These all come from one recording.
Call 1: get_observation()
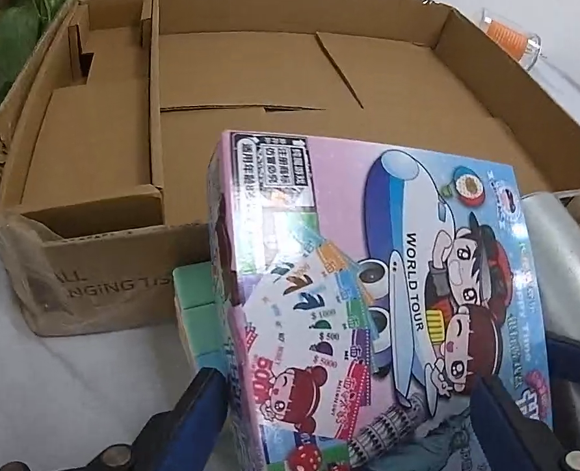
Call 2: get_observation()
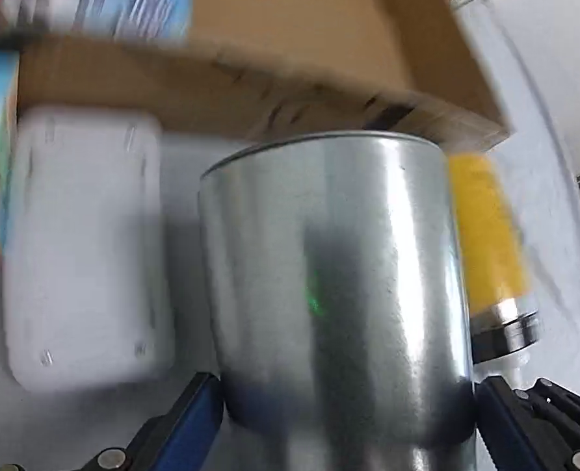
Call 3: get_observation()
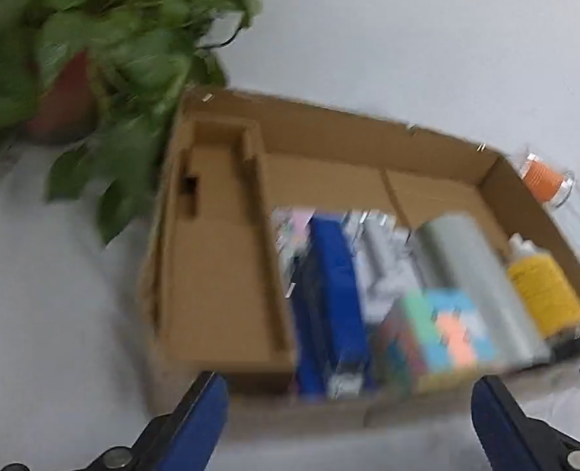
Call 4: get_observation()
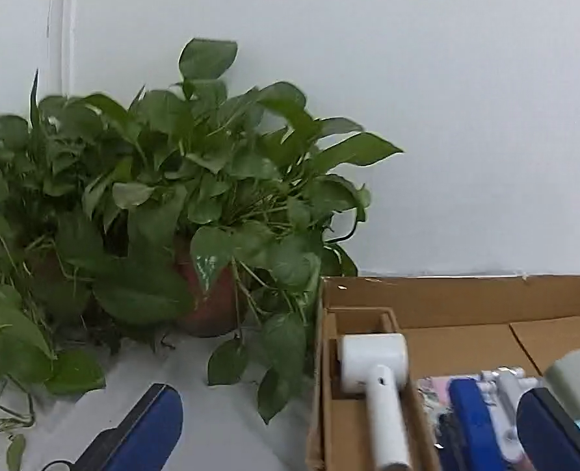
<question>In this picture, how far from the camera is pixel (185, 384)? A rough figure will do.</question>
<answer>roughly 349mm</answer>
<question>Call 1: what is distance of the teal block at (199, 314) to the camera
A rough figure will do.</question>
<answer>roughly 147mm</answer>
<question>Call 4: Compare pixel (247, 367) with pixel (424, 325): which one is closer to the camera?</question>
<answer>pixel (247, 367)</answer>
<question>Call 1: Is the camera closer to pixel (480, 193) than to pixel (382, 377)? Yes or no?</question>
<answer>no</answer>
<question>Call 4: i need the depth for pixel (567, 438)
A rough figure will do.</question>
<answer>roughly 68mm</answer>
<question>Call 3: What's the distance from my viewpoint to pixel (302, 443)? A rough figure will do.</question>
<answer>roughly 237mm</answer>
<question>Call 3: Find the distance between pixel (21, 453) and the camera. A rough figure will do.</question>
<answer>roughly 175mm</answer>
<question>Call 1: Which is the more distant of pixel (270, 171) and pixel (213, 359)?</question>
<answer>pixel (213, 359)</answer>
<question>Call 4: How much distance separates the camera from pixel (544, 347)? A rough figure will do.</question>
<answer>roughly 379mm</answer>
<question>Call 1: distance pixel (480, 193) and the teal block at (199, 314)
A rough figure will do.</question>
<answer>roughly 114mm</answer>
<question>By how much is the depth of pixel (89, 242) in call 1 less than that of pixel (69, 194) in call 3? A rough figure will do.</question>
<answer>177mm</answer>
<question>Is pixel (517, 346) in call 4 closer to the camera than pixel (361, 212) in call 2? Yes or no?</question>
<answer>no</answer>
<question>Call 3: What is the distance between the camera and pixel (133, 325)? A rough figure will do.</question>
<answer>roughly 262mm</answer>
